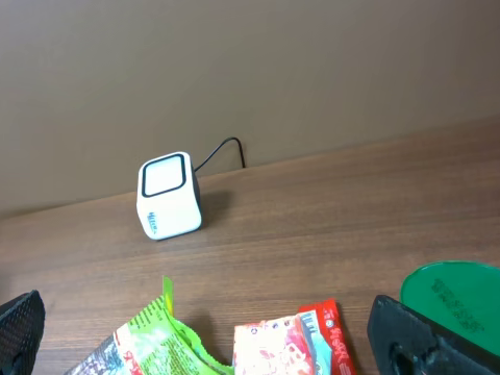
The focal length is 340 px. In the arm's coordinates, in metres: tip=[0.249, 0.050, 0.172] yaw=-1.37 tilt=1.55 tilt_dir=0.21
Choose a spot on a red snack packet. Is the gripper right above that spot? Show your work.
Red snack packet: pixel (326, 308)
Spot straight below the gripper: below the picture
Gap right in the picture ≈ 0.052 m
Gap up in the picture ≈ 0.152 m
Picture right, in the arm's axes = (cos(yaw), sin(yaw)) = (cos(-1.37), sin(-1.37)) = (0.199, -0.980)
Picture up, in the arm's axes = (-sin(yaw), cos(yaw)) = (0.980, 0.199)
Move = gap right × picture right + gap up × picture up = 0.052 × (0.199, -0.980) + 0.152 × (0.980, 0.199) = (0.159, -0.021) m
New position = tip + move = (0.249, 0.050) + (0.159, -0.021) = (0.408, 0.029) m
Length of the move = √(0.159² + (-0.021)²) = 0.160 m
Lined up (within 0.02 m)? 0.160 ≥ 0.02, so no
